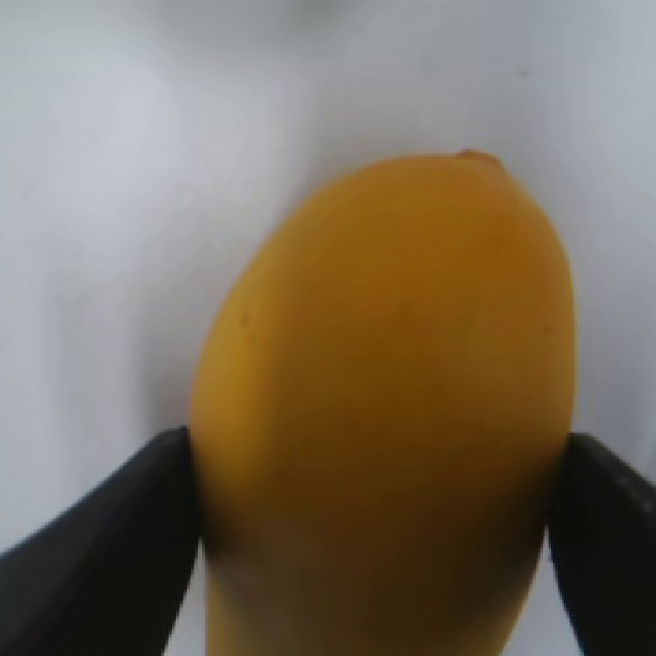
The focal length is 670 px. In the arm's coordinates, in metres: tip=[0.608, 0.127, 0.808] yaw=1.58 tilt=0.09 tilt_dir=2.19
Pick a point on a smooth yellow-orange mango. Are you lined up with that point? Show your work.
Smooth yellow-orange mango: at (380, 403)
Spot straight below the gripper: (373, 502)
Offset right in the picture ≈ -0.001 m
Offset up in the picture ≈ 0.025 m
Picture right, in the arm's axes = (cos(yaw), sin(yaw)) = (cos(1.58), sin(1.58)) = (-0.009, 1.000)
Picture up, in the arm's axes = (-sin(yaw), cos(yaw)) = (-1.000, -0.009)
Move = offset right · picture right + offset up · picture up = -0.001 · (-0.009, 1.000) + 0.025 · (-1.000, -0.009) = (-0.025, -0.001) m
Target = tip + move = (0.608, 0.127) + (-0.025, -0.001) = (0.583, 0.126) m
Length of the move = √((-0.025)² + (-0.001)²) = 0.025 m
Lined up (within 0.02 m)? 0.025 ≥ 0.02, so no
